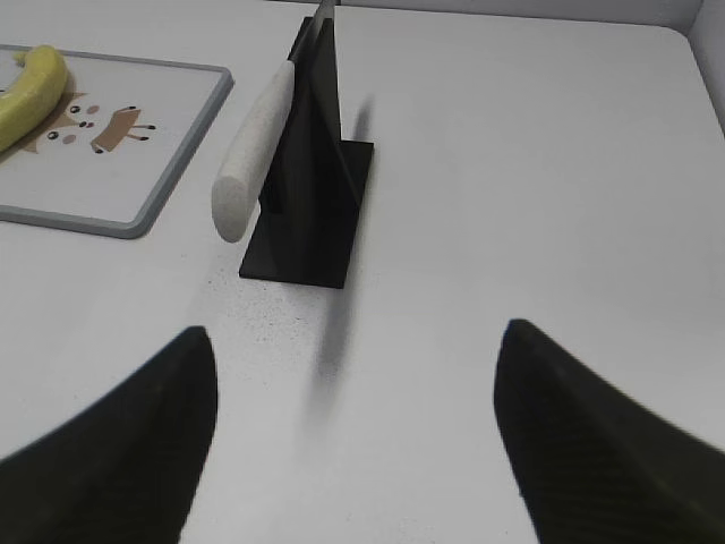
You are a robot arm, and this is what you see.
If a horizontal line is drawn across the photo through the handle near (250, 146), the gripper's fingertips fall below it.
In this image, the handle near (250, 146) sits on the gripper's left.
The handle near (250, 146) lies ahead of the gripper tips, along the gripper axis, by 17.2 centimeters.
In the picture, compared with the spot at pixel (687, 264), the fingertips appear lower.
